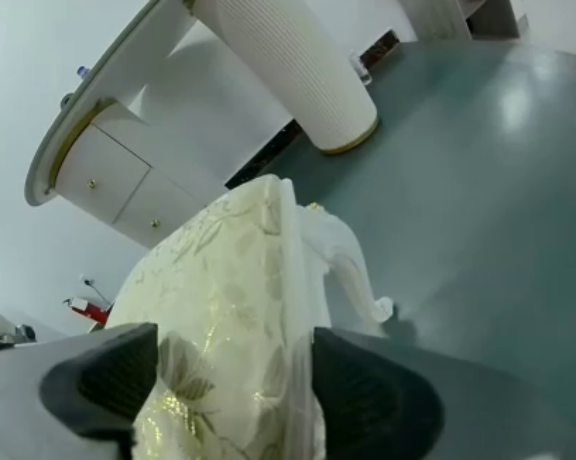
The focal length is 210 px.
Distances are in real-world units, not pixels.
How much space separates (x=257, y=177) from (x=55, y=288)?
1.827 m

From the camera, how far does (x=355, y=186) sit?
2.226ft

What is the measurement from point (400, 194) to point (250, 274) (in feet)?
1.935

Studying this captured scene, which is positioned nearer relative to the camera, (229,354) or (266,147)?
(229,354)

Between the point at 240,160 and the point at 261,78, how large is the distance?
1.624ft

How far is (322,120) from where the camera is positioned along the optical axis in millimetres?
706

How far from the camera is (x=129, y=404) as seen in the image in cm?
5.3

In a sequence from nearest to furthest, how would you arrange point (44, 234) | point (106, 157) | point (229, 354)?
point (229, 354) < point (106, 157) < point (44, 234)

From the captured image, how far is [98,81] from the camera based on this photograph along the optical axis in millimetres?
306

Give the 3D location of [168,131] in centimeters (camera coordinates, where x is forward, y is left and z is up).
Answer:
(85.7, 55.6, 48.2)

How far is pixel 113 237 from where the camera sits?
1034 millimetres

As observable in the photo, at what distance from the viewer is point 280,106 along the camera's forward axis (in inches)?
38.78

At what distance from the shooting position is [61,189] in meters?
0.386

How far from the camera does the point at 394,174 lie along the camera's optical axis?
2.009 feet

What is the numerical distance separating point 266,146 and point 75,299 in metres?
1.833

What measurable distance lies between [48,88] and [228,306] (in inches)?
53.09

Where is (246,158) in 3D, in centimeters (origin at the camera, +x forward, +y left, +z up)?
(107.4, 20.9, 37.8)

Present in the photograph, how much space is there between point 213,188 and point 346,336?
0.723m

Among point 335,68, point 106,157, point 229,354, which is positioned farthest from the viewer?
point 335,68

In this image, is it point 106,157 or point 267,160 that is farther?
point 267,160

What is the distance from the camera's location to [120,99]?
54.0 centimetres

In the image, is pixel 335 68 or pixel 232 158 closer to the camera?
pixel 335 68

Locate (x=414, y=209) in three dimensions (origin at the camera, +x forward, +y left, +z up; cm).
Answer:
(52.7, -32.0, 4.8)
